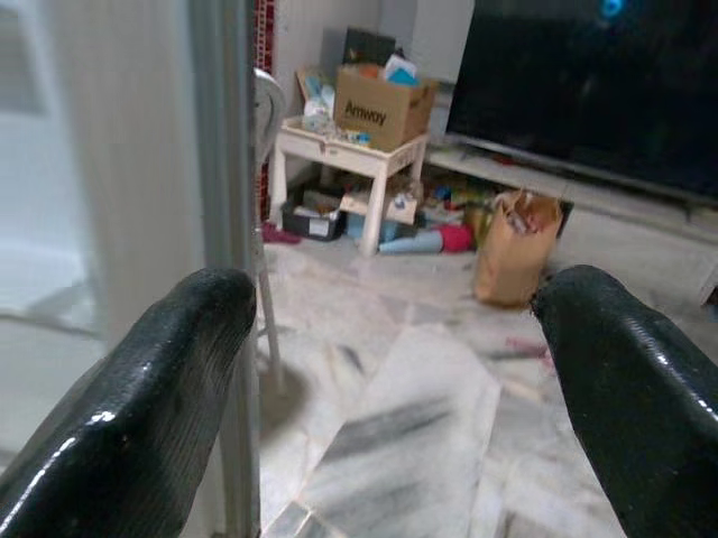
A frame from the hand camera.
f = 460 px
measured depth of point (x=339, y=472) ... 93.7 centimeters
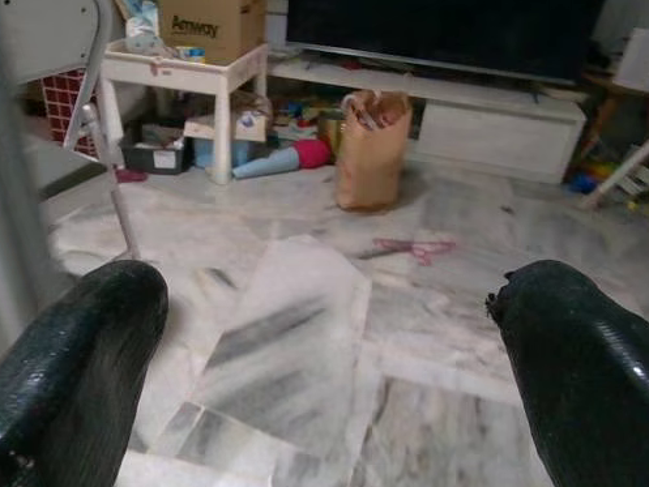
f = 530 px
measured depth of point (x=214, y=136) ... 179.2 centimeters
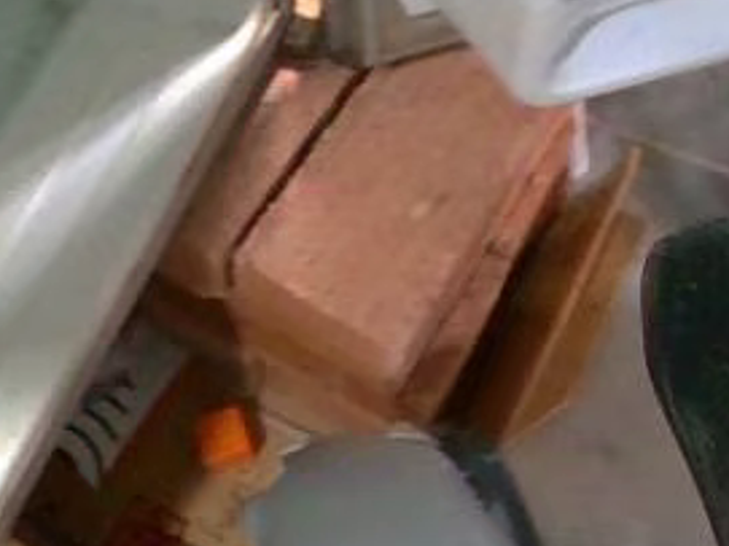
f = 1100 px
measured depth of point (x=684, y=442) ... 10.2 centimeters
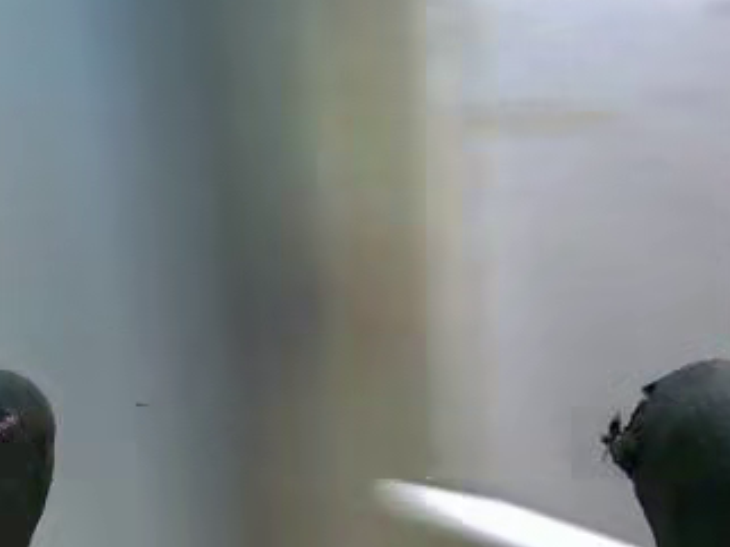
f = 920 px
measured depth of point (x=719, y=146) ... 87.2 centimeters
